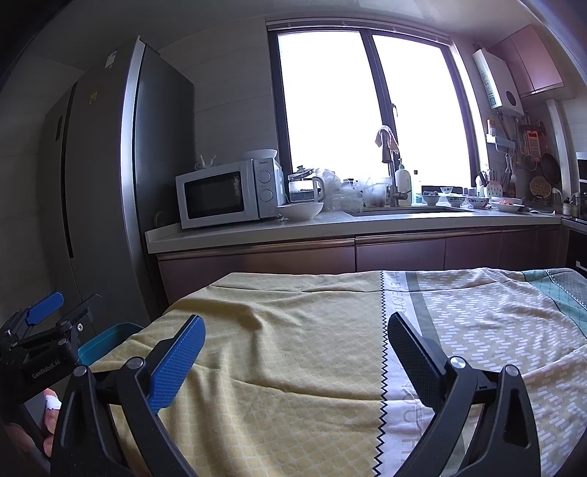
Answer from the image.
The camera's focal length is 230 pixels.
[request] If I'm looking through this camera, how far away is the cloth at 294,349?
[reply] Somewhere near 25.6 cm.
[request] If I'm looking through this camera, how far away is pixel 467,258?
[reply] Somewhere near 66.4 cm.
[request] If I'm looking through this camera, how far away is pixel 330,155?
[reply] Somewhere near 126.2 cm.
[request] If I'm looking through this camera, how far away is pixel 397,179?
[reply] Somewhere near 108.5 cm.
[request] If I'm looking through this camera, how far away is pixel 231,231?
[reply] Somewhere near 72.4 cm.
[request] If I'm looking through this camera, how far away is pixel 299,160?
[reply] Somewhere near 128.3 cm.
